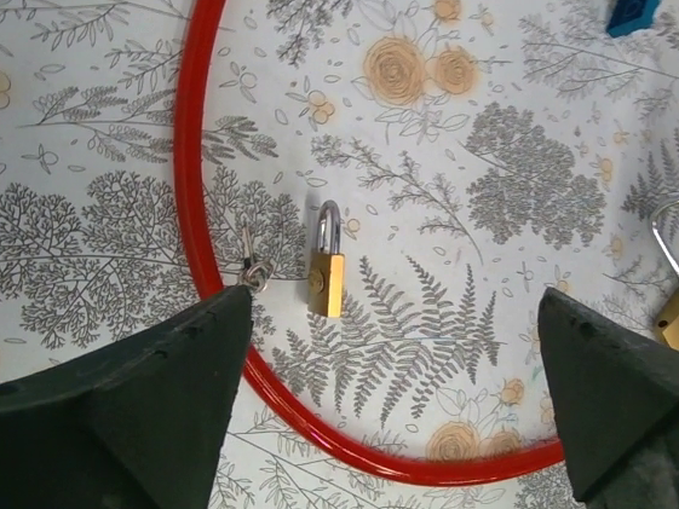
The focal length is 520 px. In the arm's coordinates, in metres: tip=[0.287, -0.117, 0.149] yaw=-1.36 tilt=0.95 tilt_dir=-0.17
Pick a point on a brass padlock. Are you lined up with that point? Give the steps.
Brass padlock: pixel (326, 259)
Where the gripper would land if lowered straight down: (273, 262)
Error right in the image ≈ 0.023 m
Error up in the image ≈ 0.002 m
Image right, in the arm's axes = (cos(yaw), sin(yaw)) = (cos(-1.36), sin(-1.36)) = (0.209, -0.978)
Image up, in the arm's axes = (-sin(yaw), cos(yaw)) = (0.978, 0.209)
Move = error right * image right + error up * image up = 0.023 * (0.209, -0.978) + 0.002 * (0.978, 0.209) = (0.007, -0.022) m
Target = tip + move = (0.287, -0.117) + (0.007, -0.022) = (0.294, -0.139) m
Distance to move = sqrt(0.007^2 + (-0.022)^2) = 0.023 m
Lined up (within 0.02 m)? 0.023 >= 0.02, so no
